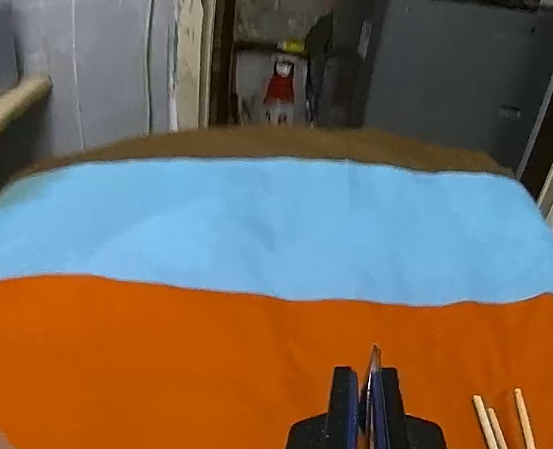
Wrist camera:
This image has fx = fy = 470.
real distance the point at (38, 116) to the point at (345, 105) ... 867 mm
straight-line distance the point at (437, 43) to the point at (207, 392) ... 990 mm
the point at (207, 392) depth ... 241 mm
the point at (223, 395) vs the point at (506, 173) nearer camera ... the point at (223, 395)
farther one between the point at (38, 116) and the point at (446, 69) ... the point at (446, 69)
